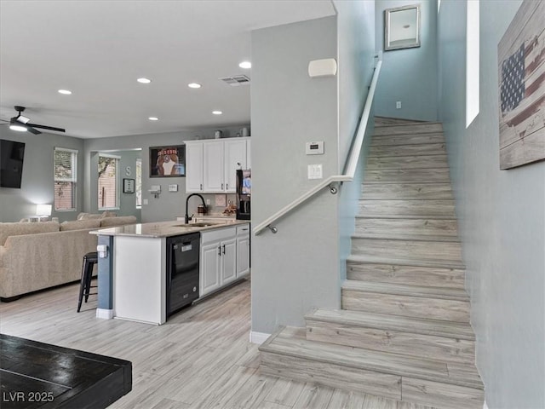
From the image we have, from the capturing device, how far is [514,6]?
1.48 m

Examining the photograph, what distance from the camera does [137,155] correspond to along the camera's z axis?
34.2ft

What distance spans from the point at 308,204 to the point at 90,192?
289 inches

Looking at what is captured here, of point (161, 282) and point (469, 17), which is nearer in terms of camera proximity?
point (469, 17)

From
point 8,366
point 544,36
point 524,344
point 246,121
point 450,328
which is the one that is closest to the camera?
point 8,366

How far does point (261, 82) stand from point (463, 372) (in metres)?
2.48

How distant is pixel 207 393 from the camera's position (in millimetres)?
2316

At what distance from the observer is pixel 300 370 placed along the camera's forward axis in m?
2.44

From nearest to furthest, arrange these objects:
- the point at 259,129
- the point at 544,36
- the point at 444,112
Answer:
the point at 544,36, the point at 259,129, the point at 444,112

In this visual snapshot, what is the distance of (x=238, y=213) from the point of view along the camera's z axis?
6199mm

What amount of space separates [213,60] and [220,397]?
119 inches

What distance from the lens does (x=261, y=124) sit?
9.84ft

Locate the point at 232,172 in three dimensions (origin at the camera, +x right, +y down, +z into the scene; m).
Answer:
(-0.75, -0.60, 6.82)

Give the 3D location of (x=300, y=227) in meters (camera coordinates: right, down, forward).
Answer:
(0.22, 0.18, 2.88)

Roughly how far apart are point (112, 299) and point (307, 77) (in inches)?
113

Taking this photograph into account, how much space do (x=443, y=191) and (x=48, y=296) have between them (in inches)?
188

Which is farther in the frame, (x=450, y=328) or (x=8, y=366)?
(x=450, y=328)

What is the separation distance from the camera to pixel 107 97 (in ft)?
16.6

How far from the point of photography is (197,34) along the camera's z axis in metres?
3.08

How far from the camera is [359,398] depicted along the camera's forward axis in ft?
7.32

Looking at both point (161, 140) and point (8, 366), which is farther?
point (161, 140)

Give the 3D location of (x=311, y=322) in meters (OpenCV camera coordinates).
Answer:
(0.28, 0.86, 2.67)

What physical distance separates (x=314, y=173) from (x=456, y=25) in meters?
2.09
